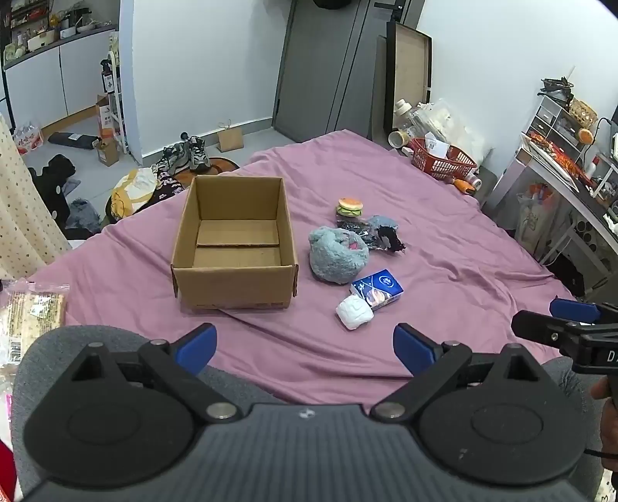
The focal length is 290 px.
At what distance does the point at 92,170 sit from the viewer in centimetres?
120.4

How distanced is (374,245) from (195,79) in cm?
128.9

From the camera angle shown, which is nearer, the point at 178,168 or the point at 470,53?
the point at 470,53

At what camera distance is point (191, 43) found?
39.21 inches

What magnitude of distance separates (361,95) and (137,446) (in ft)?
4.953

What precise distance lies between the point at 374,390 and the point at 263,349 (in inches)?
6.14

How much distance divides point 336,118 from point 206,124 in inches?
28.64

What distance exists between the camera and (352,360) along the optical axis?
357 mm

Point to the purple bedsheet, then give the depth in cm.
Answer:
(444, 239), 56.3 cm

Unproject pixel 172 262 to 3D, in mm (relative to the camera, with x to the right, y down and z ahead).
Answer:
(-157, 5, 314)

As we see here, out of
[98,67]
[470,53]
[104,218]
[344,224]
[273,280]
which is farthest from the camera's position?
[98,67]

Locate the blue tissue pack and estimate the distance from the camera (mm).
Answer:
(377, 289), 426 mm

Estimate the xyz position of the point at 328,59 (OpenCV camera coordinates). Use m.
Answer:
(0.118, -1.047, 1.252)

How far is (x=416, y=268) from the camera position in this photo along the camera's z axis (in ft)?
1.616

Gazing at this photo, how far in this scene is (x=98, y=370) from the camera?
0.073 m

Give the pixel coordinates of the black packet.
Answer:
[357,227]

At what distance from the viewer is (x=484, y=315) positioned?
44.1 cm

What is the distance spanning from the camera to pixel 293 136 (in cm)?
171.0

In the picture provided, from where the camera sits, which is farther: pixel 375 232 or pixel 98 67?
pixel 98 67

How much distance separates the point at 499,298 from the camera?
0.474 m
